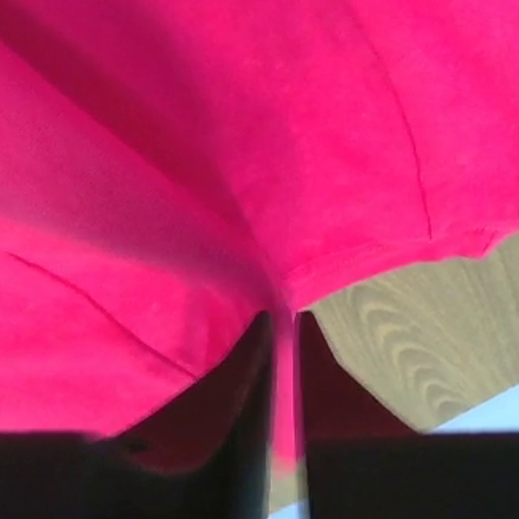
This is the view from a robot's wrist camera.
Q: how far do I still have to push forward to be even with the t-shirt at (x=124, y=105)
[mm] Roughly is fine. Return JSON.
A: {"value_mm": 57}
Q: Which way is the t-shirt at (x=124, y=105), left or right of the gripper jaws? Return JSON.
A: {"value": "left"}
